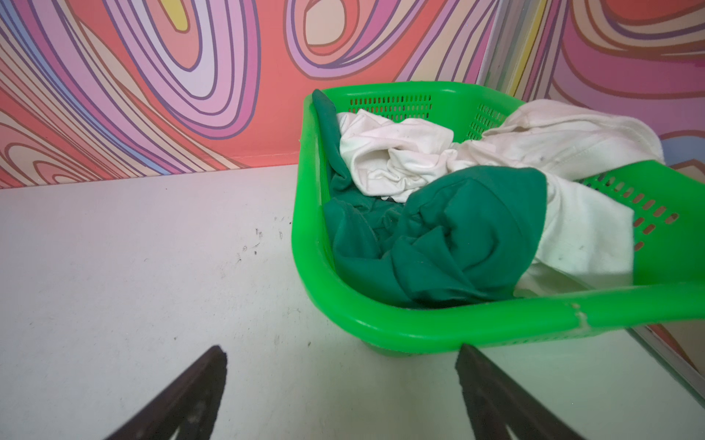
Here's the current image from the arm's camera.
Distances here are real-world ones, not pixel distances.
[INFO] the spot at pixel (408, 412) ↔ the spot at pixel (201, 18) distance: 460 millimetres.
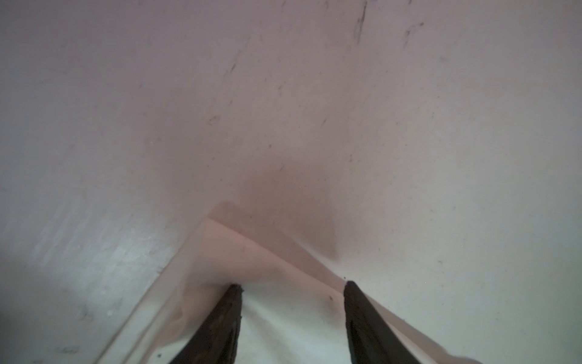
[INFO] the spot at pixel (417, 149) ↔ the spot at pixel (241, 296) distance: 112 millimetres.
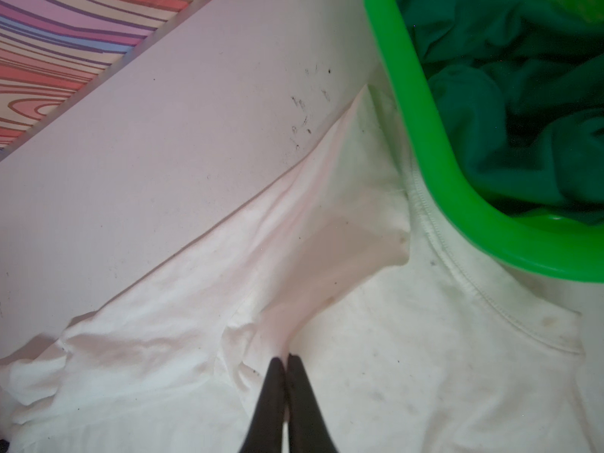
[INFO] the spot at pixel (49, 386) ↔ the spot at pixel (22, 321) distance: 104 millimetres.
